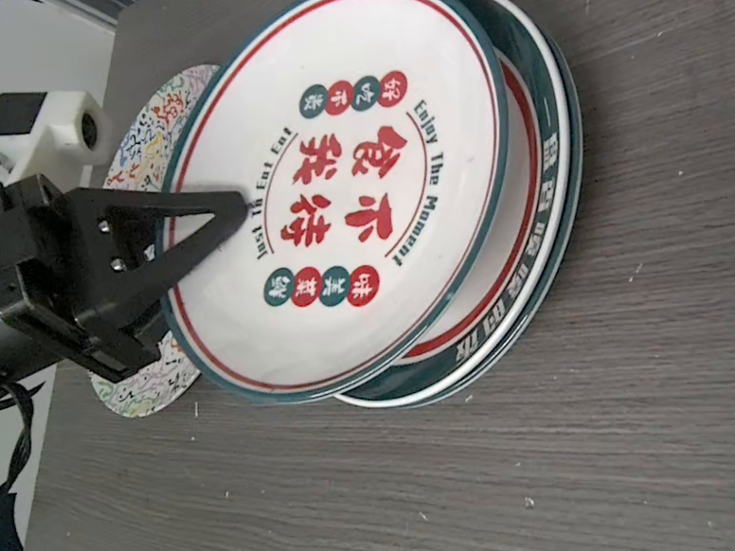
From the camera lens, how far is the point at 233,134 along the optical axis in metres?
0.370

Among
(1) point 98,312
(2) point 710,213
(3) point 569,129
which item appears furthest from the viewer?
(1) point 98,312

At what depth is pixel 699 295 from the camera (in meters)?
0.224

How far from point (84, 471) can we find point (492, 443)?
404mm

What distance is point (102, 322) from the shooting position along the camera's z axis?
12.90 inches

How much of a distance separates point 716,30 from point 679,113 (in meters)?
0.035

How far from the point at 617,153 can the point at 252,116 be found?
20.1cm

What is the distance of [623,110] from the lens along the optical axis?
0.263 m

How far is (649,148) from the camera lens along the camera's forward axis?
9.84 inches

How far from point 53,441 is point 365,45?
0.465m

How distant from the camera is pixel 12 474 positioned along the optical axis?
0.675 meters

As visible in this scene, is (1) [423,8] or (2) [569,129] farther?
(1) [423,8]

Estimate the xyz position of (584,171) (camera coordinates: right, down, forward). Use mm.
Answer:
(98, -44, 272)

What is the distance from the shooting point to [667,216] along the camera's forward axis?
0.784 ft

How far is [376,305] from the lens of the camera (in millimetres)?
295

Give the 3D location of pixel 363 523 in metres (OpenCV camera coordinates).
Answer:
(0.001, 0.118, 0.337)

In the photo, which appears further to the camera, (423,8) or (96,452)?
(96,452)

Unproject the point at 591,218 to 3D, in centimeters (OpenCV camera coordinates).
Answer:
(9.9, -2.3, 26.6)

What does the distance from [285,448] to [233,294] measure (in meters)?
0.103

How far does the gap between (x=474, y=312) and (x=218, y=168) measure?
0.563 feet

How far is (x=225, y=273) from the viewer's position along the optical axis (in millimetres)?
346

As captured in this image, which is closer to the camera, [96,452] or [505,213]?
[505,213]

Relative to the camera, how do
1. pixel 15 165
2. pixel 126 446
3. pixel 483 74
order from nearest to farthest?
1. pixel 483 74
2. pixel 15 165
3. pixel 126 446
